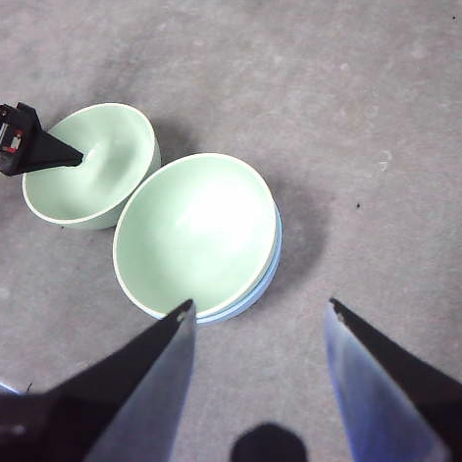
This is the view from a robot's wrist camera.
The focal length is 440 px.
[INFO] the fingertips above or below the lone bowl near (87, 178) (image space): below
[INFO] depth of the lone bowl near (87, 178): 46.0 centimetres
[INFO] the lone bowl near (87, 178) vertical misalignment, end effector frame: down: 4.9 centimetres
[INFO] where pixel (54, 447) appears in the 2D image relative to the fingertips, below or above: below
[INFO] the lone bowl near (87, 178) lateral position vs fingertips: left: 18.0 centimetres
